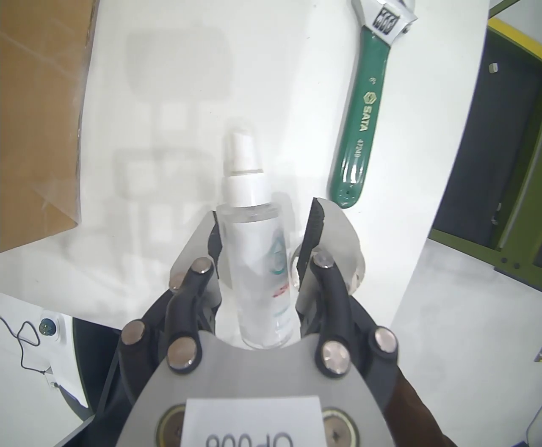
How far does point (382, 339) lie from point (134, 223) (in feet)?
0.57

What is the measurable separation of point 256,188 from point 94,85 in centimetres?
14.2

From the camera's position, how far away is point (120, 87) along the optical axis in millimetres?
136

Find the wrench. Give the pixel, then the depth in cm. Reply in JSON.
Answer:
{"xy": [362, 119], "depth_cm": 12.6}

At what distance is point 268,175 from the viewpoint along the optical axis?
14.7cm

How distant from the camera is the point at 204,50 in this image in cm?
13.0

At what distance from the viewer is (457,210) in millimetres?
614

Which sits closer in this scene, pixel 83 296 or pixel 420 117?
pixel 420 117

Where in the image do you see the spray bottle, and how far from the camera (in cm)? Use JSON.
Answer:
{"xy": [253, 261], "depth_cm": 11.5}

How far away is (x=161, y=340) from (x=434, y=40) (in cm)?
22.9

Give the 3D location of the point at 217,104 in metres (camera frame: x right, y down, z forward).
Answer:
(-0.032, -0.076, 0.138)

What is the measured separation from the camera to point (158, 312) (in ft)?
0.25

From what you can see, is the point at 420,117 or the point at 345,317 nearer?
the point at 345,317

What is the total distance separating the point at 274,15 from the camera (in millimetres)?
124

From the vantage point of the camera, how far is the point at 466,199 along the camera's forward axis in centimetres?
60.7

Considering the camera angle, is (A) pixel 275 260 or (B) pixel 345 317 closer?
(B) pixel 345 317

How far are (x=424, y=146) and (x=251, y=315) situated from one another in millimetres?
166

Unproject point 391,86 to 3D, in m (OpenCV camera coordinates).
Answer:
(0.086, -0.087, 0.130)

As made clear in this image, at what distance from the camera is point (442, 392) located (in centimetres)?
94.8
